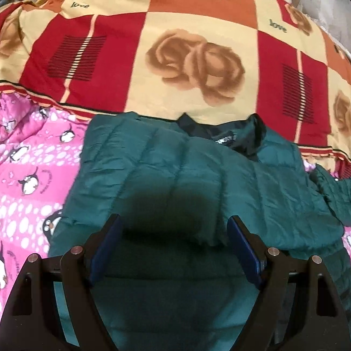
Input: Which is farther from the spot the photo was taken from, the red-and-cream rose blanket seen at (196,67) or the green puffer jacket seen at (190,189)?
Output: The red-and-cream rose blanket.
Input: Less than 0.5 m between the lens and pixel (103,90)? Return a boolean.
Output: True
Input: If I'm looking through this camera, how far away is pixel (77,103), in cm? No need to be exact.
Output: 28 cm.
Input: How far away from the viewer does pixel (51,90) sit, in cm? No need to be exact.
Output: 25 cm.
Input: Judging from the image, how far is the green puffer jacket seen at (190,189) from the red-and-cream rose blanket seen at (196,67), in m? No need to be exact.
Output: 0.27 m.
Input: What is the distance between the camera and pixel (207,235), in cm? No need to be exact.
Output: 14 cm.
